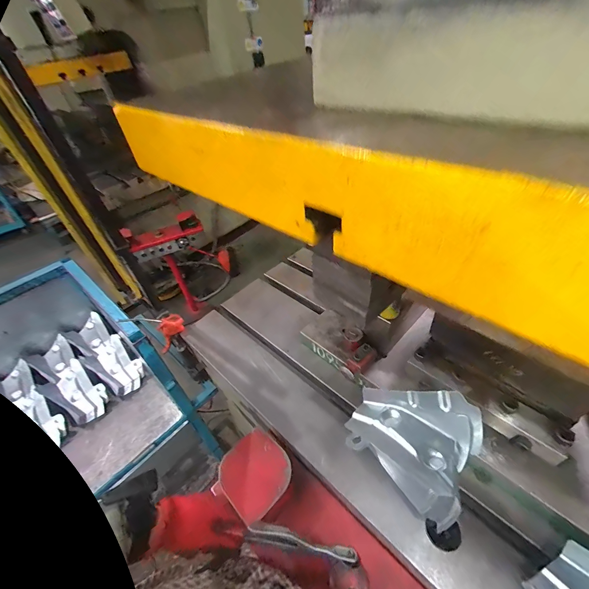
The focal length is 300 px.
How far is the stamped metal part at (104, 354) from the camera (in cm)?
112.3
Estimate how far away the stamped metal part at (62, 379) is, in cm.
106.9
